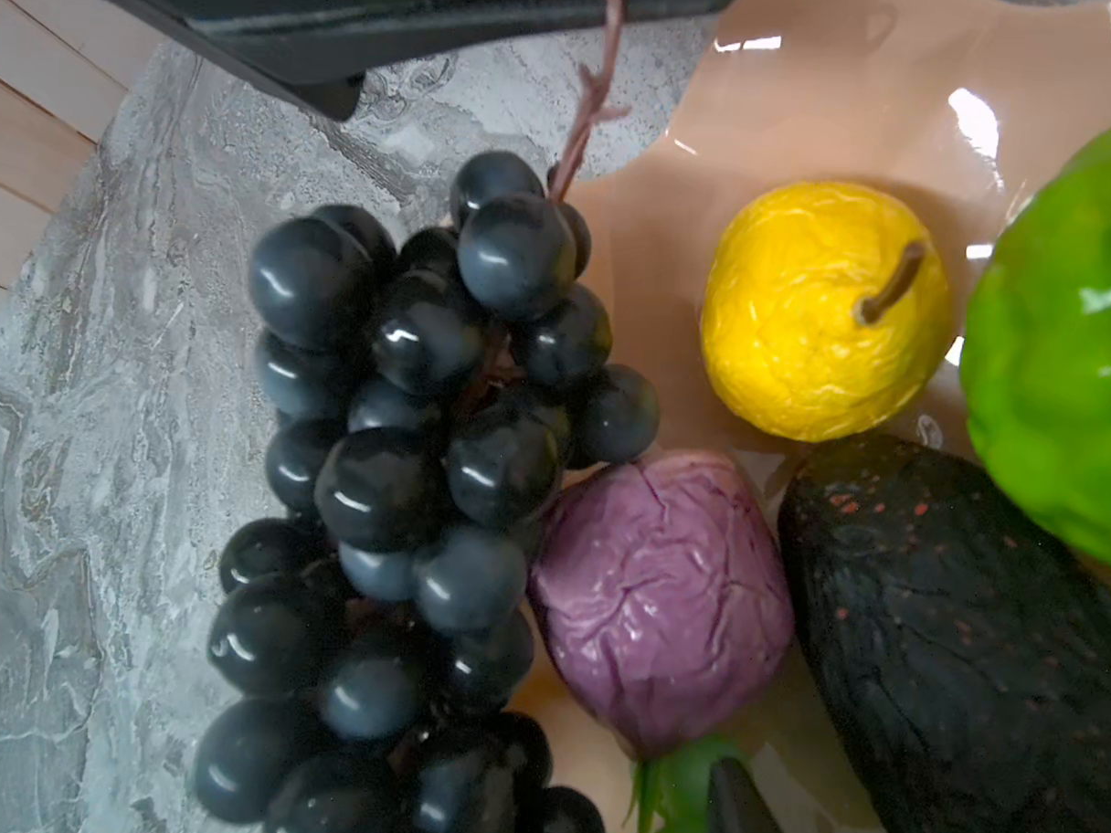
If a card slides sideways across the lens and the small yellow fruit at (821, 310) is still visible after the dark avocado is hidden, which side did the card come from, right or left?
right

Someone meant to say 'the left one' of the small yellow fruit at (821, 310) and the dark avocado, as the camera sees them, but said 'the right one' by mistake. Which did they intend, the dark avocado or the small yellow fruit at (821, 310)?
the small yellow fruit

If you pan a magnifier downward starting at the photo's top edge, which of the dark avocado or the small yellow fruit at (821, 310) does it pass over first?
the small yellow fruit

